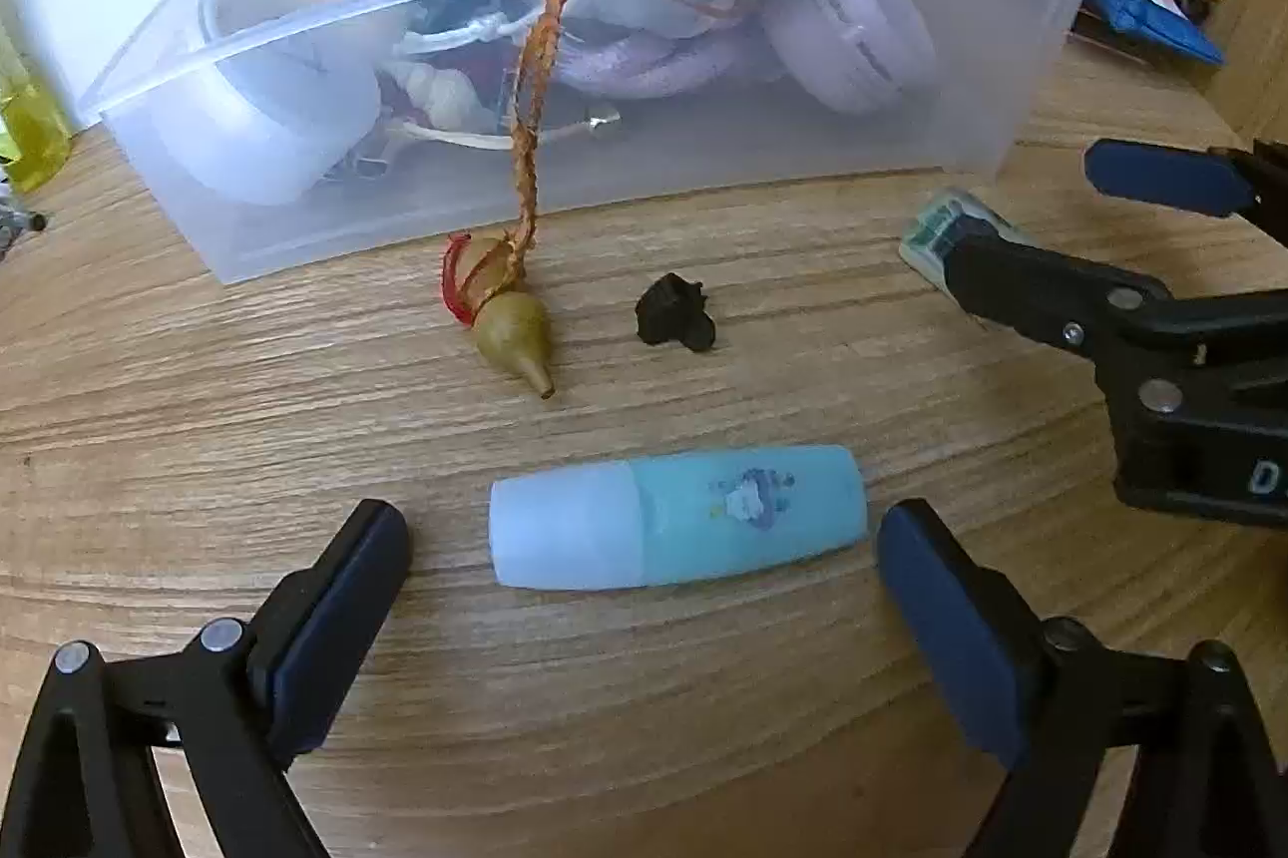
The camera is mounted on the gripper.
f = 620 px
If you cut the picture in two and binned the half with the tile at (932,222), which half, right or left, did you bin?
right
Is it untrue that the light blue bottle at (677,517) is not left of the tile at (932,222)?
yes
